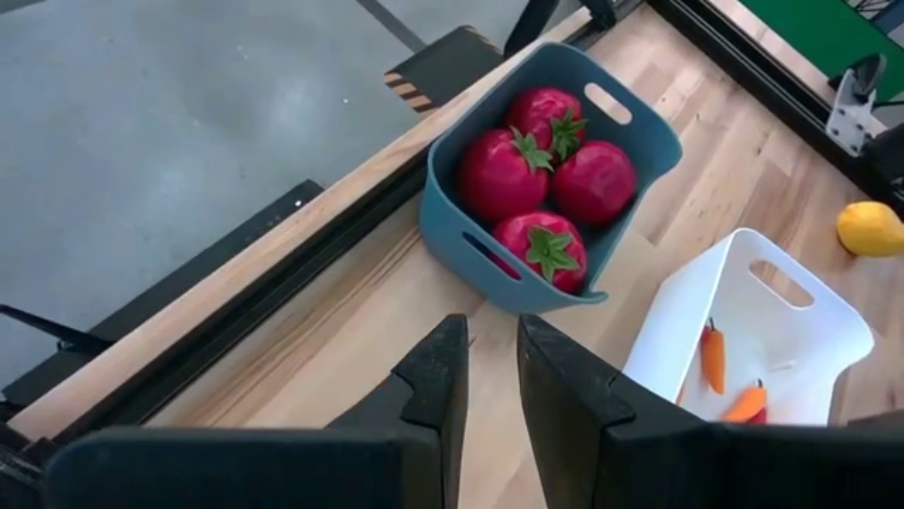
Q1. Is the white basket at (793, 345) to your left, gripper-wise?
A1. No

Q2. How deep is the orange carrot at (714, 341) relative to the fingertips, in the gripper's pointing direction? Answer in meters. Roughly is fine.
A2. 0.24 meters

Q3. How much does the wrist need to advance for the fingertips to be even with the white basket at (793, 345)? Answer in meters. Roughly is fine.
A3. 0.24 meters

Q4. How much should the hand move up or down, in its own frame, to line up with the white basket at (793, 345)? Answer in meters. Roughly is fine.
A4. 0.15 meters down

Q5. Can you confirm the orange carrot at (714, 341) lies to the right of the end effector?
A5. Yes

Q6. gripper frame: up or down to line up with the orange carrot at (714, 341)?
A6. Down

